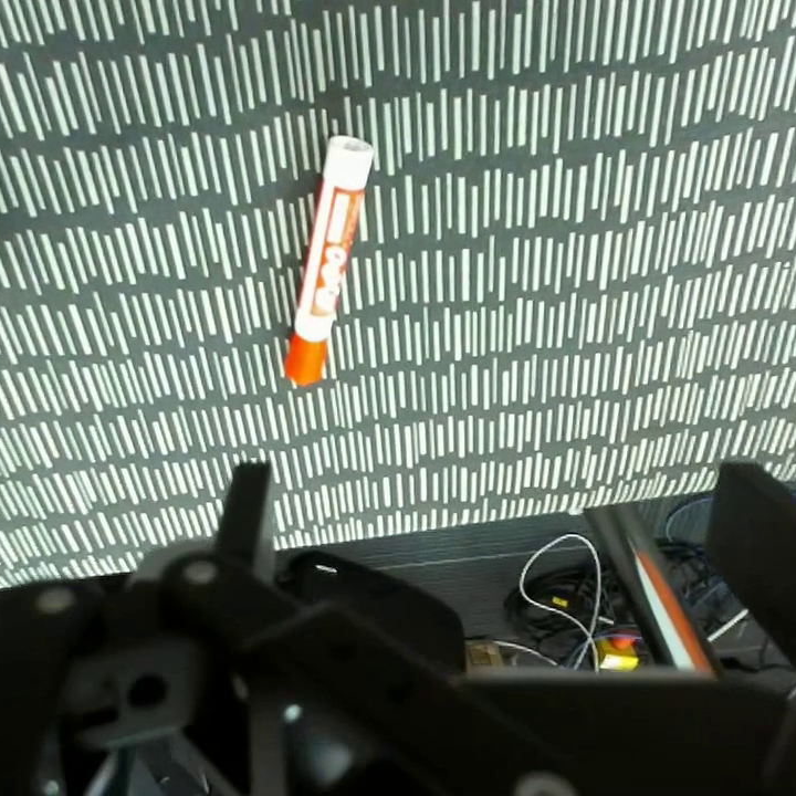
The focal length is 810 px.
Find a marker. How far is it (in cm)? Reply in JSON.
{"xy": [347, 150], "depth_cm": 33.0}
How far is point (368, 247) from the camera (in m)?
0.370
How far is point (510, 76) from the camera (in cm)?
33.0
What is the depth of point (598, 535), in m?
0.933
